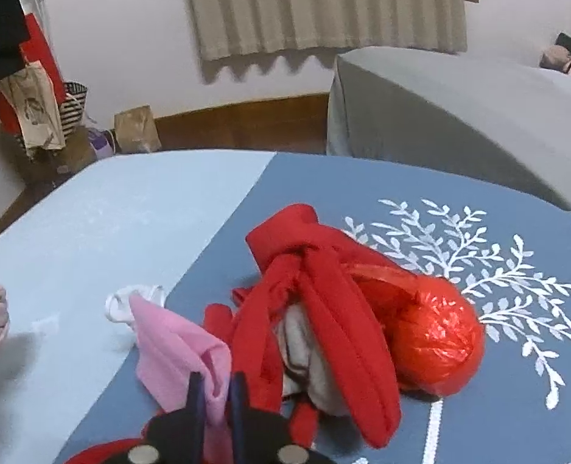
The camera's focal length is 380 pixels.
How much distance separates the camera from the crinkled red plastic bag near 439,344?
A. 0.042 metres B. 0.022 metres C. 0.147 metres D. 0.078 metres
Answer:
C
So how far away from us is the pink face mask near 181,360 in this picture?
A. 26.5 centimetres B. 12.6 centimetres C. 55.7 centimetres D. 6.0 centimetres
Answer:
B
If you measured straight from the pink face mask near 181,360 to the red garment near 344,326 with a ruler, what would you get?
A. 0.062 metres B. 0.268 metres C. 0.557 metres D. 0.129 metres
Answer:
A
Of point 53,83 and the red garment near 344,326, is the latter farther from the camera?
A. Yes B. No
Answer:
B
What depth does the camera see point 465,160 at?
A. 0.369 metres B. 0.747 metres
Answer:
B
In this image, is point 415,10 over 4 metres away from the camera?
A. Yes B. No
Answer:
B
